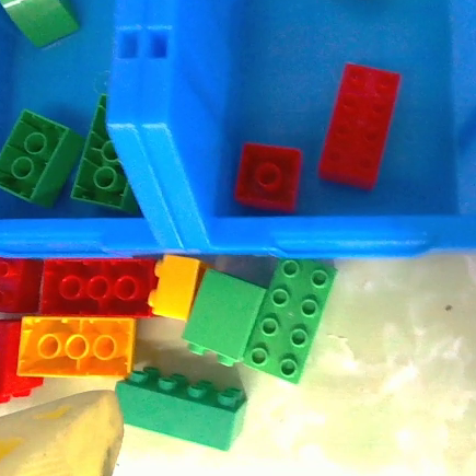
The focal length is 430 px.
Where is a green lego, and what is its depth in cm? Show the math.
Pixel: (33, 165)
Opposite edges: (18, 196), (54, 122)
Span in the image = √((54 - 18)² + (196 - 122)²) = 82 px
Physical span ≈ 4.8 cm
Distance = focal length · physical span / span in the image = 430 · 4.8 / 82 = 25.2 cm
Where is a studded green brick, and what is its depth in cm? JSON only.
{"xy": [101, 184], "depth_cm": 23.8}
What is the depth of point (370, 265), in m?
0.24
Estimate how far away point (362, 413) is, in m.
0.23
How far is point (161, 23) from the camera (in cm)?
15.1
